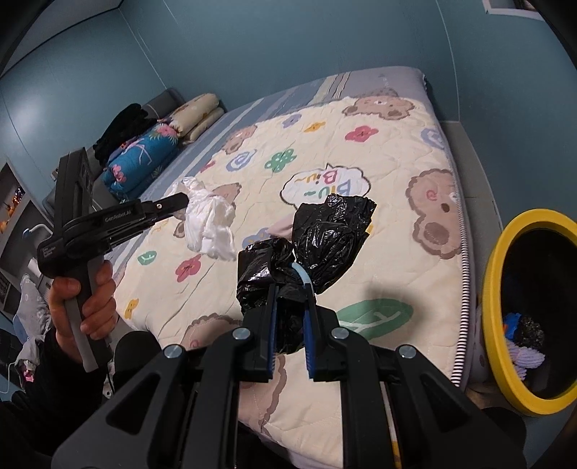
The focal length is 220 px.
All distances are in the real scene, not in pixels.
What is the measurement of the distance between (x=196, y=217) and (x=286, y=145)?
0.485m

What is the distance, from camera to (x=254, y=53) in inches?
54.17

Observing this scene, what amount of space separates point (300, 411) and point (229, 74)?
2.255 m

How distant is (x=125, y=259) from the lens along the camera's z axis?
735mm

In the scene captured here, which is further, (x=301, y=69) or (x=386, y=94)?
(x=301, y=69)

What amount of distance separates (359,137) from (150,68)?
8.872ft

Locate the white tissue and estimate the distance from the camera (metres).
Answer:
(211, 224), 0.199 metres

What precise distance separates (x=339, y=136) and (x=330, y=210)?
1.470ft

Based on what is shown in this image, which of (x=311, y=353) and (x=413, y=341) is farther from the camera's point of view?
(x=413, y=341)

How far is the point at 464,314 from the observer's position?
17.6cm

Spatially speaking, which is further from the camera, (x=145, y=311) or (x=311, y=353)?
(x=145, y=311)

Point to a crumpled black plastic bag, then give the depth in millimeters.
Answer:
(324, 235), 147 millimeters

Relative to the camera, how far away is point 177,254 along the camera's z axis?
0.510 m

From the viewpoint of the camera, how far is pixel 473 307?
179mm

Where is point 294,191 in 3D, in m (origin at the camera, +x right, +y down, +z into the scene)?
(0.012, -0.090, 0.465)

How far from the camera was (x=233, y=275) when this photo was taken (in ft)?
1.246

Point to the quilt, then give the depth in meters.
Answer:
(390, 169), 0.372 meters

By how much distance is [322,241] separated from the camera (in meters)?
0.146

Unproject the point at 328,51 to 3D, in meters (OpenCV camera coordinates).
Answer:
(0.286, -1.337, 1.198)

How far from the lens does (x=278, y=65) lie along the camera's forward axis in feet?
4.661

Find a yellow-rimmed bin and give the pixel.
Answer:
(505, 307)
